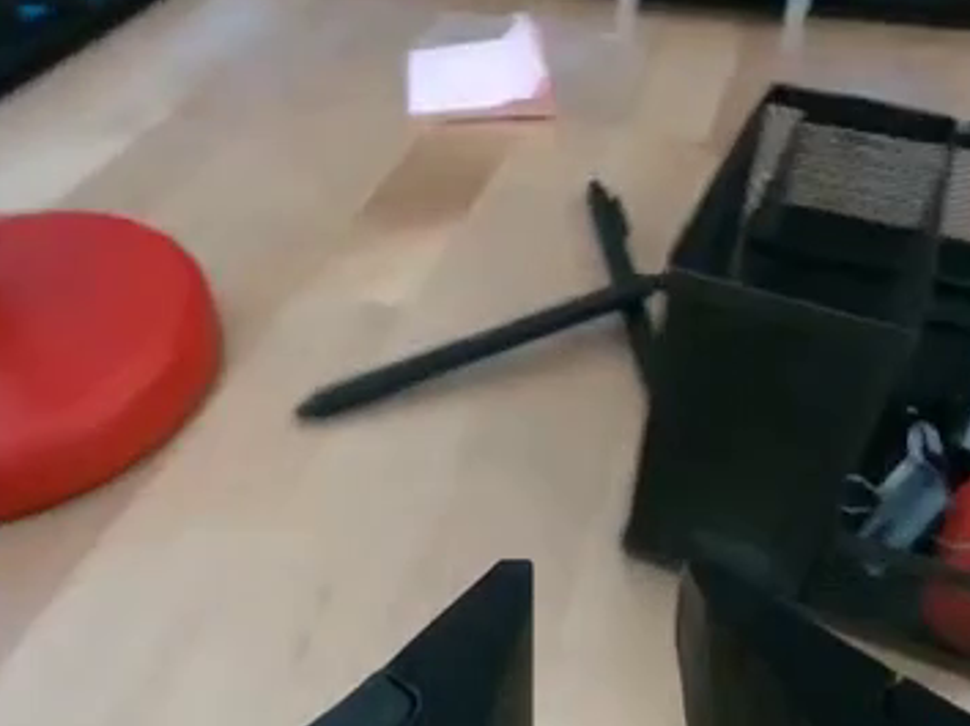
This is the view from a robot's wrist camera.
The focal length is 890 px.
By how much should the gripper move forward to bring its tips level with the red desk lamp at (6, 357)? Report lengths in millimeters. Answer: 180 millimeters.
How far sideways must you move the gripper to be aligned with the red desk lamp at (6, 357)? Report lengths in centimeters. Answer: 17.0 centimeters left, more or less.
